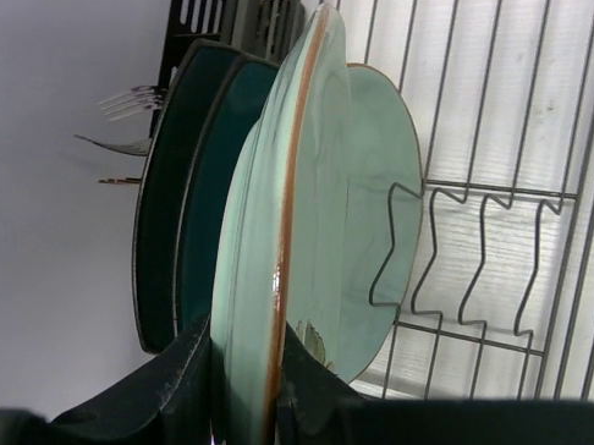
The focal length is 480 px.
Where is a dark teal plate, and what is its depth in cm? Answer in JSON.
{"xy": [246, 87], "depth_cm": 24.4}
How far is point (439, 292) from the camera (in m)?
0.37
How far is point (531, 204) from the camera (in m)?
0.34
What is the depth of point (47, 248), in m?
0.36
